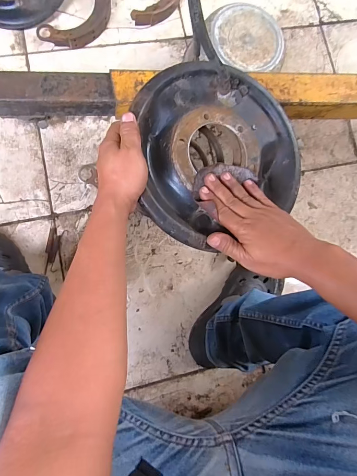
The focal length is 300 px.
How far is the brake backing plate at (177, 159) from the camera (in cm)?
42.7
